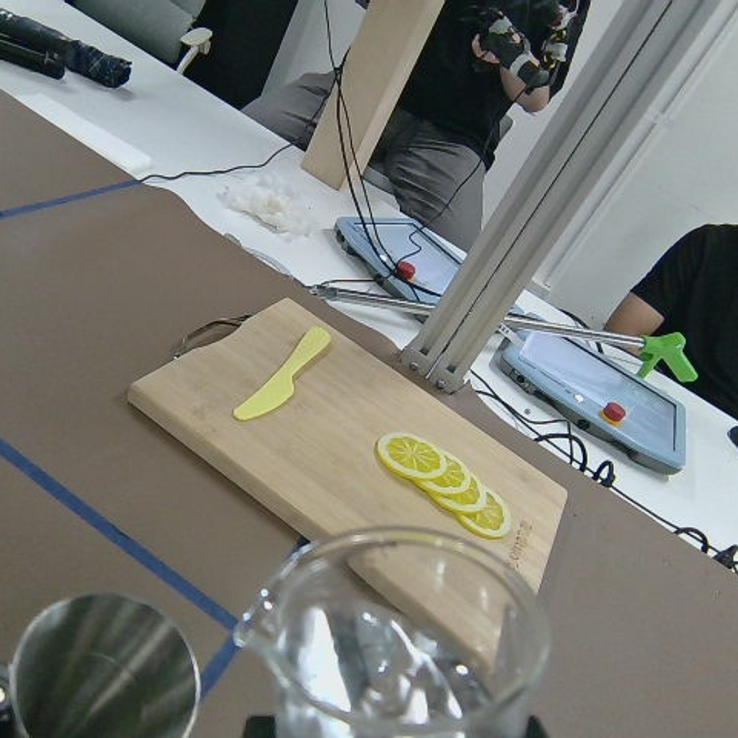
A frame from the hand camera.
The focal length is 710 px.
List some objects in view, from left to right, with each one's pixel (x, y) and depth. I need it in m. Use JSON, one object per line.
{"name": "crumpled white plastic", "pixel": [266, 199], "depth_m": 1.125}
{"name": "yellow knife", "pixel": [279, 388], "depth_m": 0.586}
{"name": "wooden cutting board", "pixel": [311, 462], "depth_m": 0.538}
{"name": "blue tablet device", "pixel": [380, 243], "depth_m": 1.119}
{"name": "yellow lemon slice", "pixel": [405, 454], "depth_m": 0.585}
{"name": "yellow lemon slice", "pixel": [455, 480], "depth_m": 0.578}
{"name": "yellow lemon slice", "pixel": [474, 498], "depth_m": 0.574}
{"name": "yellow lemon slice", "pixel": [494, 520], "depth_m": 0.570}
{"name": "blue tablet device", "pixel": [588, 388], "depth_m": 1.077}

